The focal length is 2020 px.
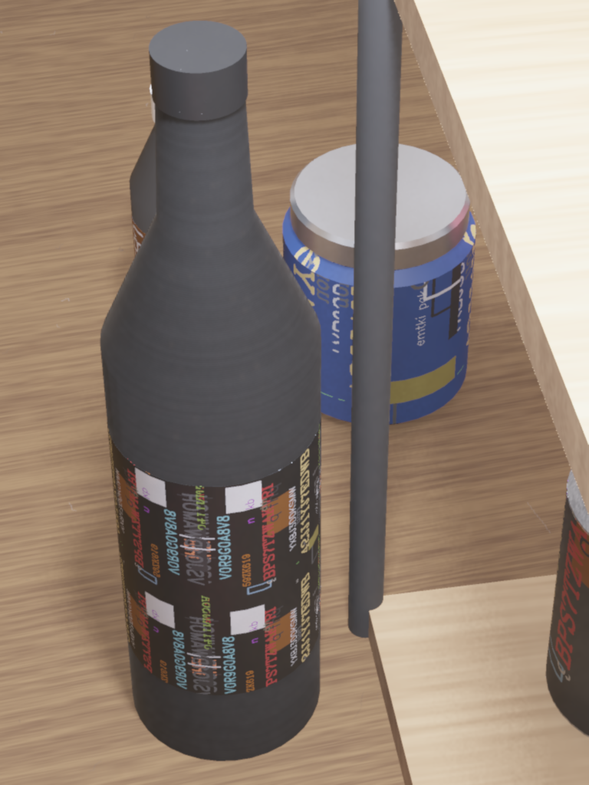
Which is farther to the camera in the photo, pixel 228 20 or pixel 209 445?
pixel 228 20

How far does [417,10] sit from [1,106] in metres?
0.583

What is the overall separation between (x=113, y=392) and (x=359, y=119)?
0.408 feet

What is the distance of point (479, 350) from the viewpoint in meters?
0.971

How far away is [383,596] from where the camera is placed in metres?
0.826

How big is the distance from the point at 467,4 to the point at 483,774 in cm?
31.2

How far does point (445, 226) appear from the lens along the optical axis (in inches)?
34.24

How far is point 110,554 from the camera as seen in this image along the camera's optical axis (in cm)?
87.2

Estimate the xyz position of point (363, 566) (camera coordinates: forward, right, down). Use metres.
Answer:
(0.807, 0.027, 0.069)

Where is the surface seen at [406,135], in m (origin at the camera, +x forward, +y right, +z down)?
(1.107, 0.062, -0.141)

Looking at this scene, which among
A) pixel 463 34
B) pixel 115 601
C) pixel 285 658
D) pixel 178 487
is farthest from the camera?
pixel 115 601

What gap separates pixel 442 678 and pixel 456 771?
0.150ft

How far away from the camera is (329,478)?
2.972 feet

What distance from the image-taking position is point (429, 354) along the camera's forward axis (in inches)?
35.57

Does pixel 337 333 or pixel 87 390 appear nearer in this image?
pixel 337 333

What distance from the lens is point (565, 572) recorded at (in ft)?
2.421

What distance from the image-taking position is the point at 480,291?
1005 millimetres

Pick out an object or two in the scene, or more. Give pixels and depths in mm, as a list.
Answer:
- bottle (215,431): 671 mm
